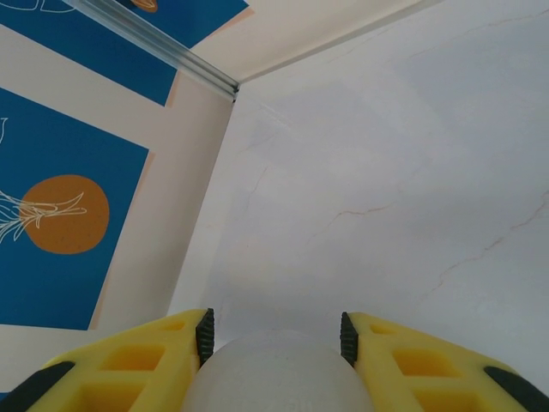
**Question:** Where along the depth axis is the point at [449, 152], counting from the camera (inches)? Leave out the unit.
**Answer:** 14.2

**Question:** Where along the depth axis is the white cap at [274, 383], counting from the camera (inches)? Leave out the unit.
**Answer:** 2.6

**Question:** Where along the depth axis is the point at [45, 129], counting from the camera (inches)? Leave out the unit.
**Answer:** 25.2

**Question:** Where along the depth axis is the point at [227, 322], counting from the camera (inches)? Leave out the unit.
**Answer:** 22.0

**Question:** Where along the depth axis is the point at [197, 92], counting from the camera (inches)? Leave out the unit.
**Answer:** 32.8

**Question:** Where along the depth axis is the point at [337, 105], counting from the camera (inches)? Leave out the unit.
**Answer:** 20.4

